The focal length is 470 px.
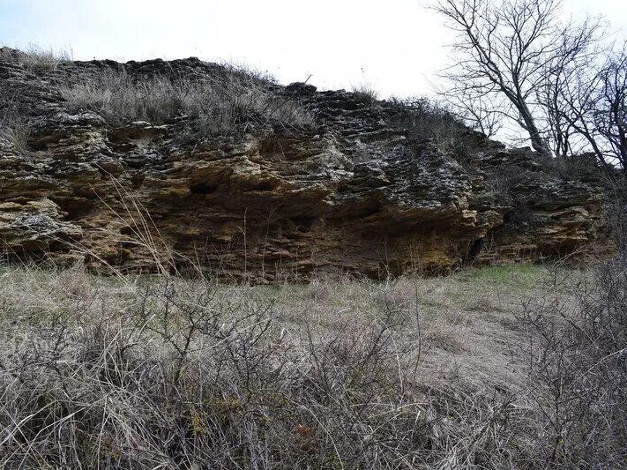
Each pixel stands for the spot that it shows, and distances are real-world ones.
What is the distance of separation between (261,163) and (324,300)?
215 cm

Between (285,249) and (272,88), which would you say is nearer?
(285,249)

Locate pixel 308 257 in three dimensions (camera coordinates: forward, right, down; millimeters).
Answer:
(6855, -79, 322)

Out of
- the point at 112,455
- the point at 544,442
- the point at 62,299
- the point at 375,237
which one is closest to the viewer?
the point at 112,455

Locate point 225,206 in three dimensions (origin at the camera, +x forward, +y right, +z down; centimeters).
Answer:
(647, -122, -39)

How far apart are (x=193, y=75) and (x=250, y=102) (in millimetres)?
1846

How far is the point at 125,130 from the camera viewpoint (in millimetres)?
6240

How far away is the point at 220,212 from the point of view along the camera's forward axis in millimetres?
6401

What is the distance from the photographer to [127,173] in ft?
19.2

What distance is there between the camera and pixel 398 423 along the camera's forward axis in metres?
2.36

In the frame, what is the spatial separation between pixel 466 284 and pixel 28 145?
20.6 feet

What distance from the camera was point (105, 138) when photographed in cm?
597

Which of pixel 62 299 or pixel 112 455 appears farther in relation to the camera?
pixel 62 299

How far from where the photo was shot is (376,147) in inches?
306

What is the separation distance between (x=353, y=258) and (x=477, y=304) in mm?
2108

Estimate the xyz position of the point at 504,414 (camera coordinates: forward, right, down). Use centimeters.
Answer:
(241, 97, 91)

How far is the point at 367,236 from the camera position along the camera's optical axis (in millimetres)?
7519

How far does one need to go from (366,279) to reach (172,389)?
391 centimetres

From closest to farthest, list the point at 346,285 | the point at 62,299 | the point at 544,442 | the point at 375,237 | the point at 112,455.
1. the point at 112,455
2. the point at 544,442
3. the point at 62,299
4. the point at 346,285
5. the point at 375,237

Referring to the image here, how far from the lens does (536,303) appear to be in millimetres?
5124

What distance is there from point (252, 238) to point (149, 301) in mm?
3159

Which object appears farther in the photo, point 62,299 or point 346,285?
point 346,285

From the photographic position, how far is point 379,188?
7052mm
